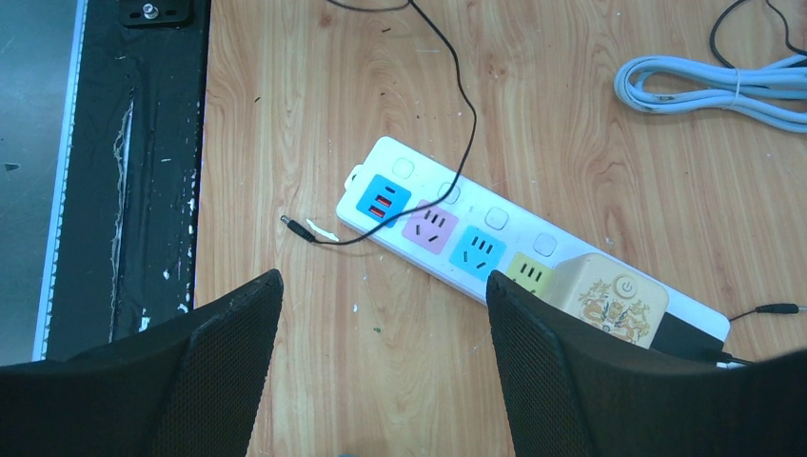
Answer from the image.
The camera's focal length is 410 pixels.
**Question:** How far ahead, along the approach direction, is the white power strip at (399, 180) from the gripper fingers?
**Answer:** 6.2 inches

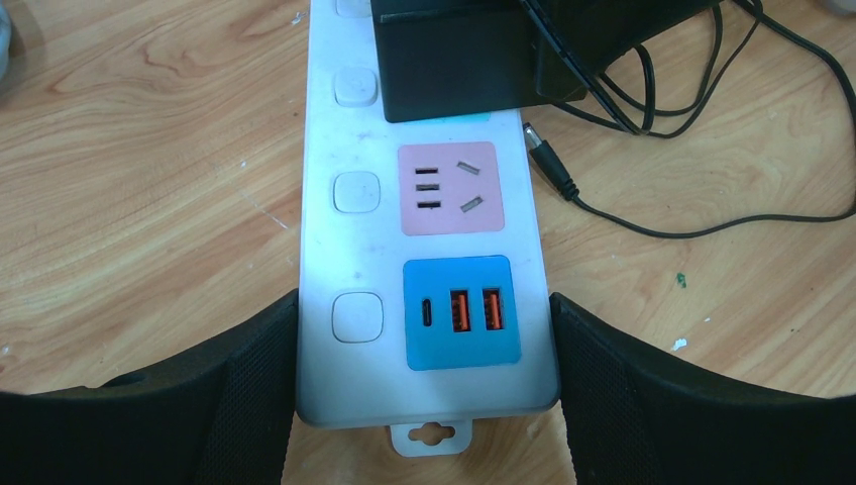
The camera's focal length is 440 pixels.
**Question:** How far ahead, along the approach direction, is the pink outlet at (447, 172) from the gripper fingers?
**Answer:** 1.3 inches

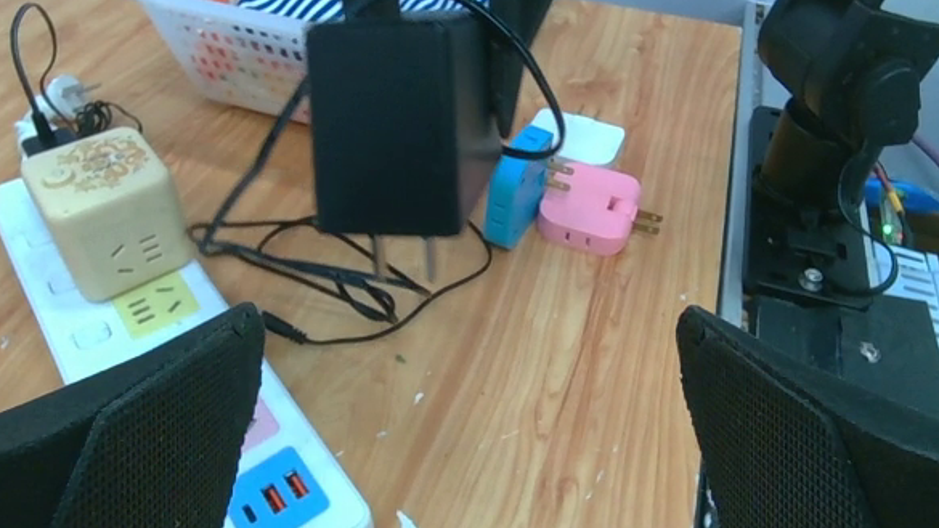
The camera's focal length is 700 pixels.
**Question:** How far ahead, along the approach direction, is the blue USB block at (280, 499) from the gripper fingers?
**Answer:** 0.4 inches

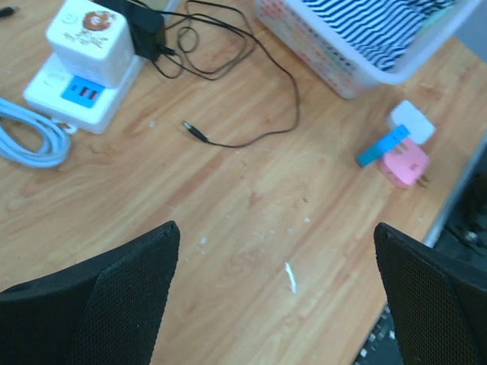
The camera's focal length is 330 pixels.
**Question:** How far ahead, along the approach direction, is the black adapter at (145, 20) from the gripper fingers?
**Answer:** 10.8 inches

